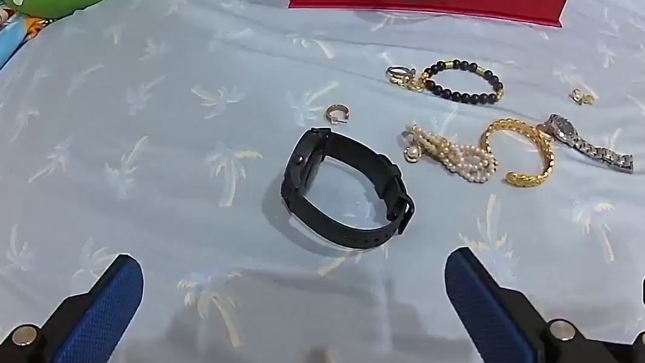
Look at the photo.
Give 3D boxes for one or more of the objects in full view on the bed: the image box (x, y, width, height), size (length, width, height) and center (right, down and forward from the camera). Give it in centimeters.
1. black smartwatch: [281, 128, 133, 121]; [7.1, 6.5, 4.1]; [1.8, 0.5, 21.7] cm

